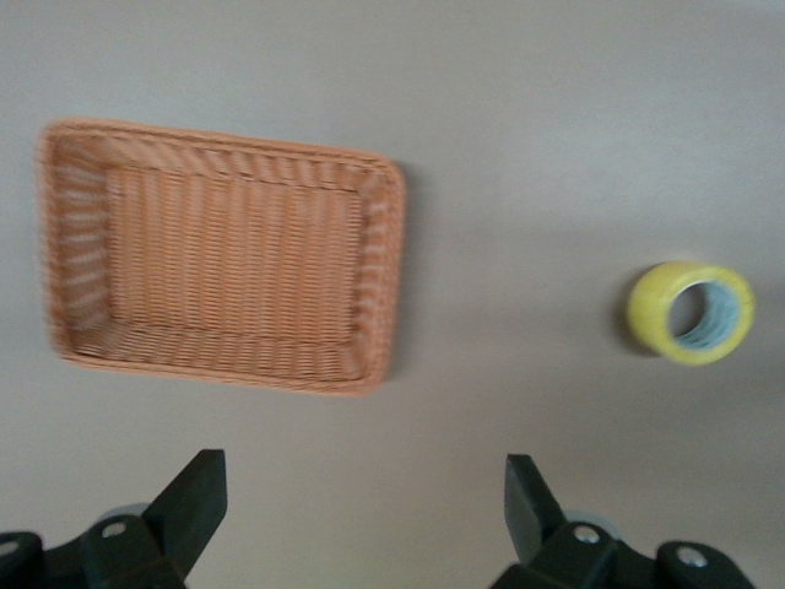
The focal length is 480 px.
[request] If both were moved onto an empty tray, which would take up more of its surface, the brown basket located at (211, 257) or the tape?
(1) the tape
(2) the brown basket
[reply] (2)
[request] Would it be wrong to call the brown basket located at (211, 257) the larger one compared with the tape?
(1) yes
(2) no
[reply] (2)
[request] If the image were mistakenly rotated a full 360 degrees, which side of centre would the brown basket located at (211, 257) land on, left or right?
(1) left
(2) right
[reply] (1)
